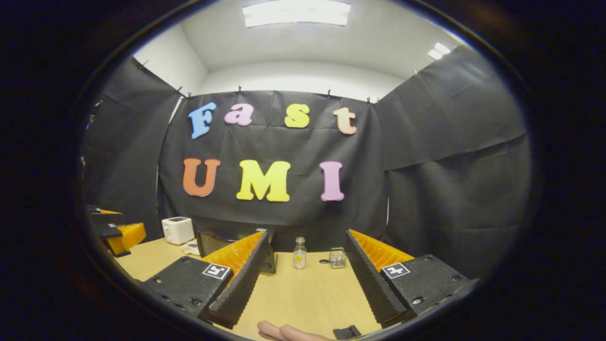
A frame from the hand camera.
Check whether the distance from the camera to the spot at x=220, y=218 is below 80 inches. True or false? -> True
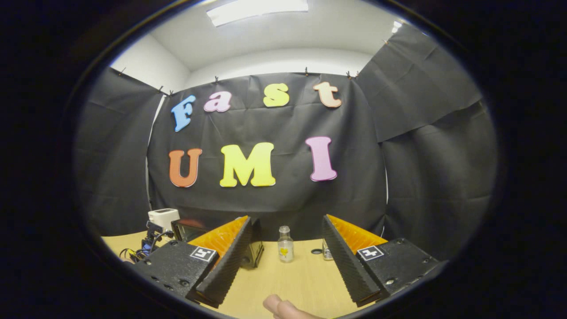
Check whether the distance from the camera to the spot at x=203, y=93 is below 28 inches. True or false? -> False
